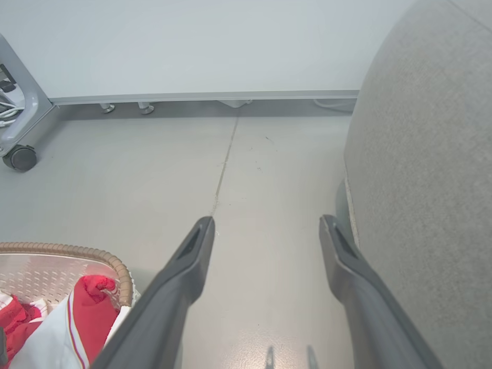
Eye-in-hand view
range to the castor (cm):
55.9
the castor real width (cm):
6.0
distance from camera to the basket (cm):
27.1
